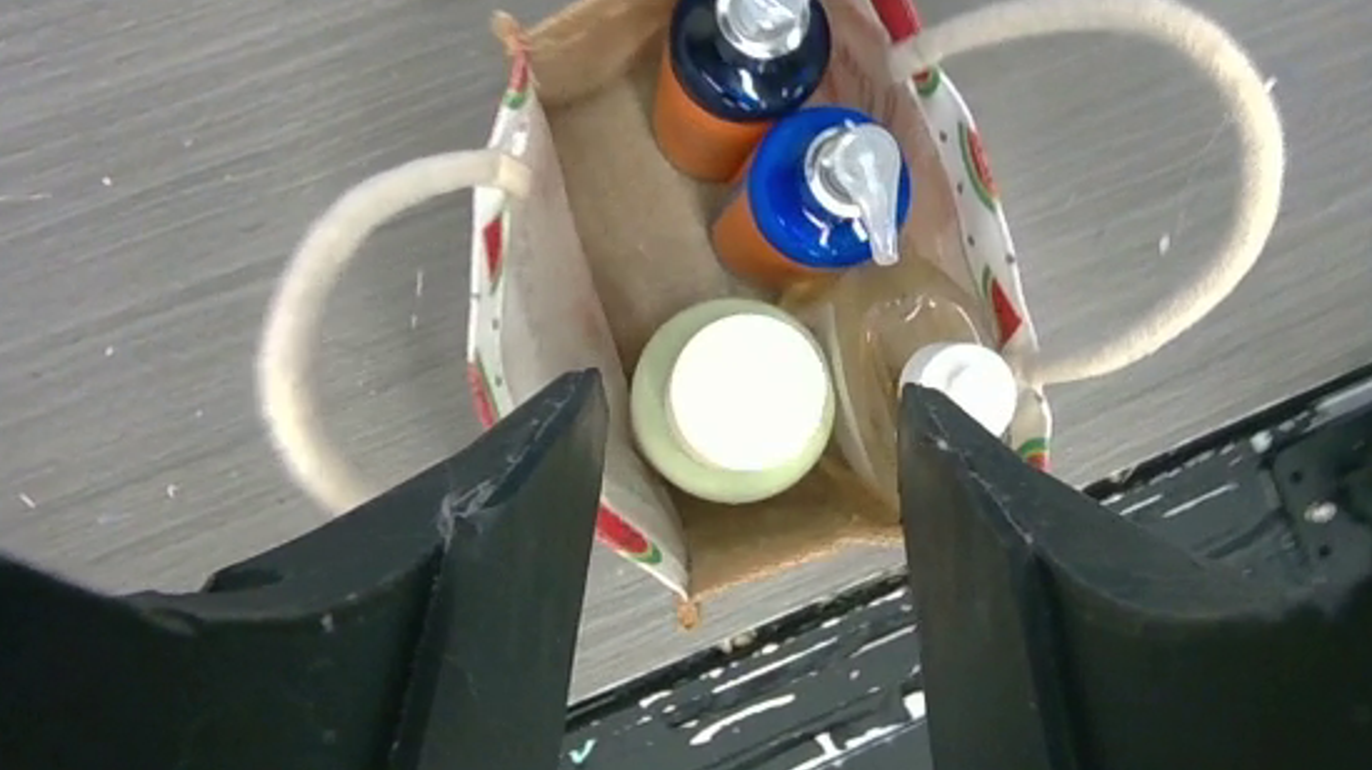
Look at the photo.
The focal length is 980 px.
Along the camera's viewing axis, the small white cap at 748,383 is 297 mm out.
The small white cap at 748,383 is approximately 49 mm in width.
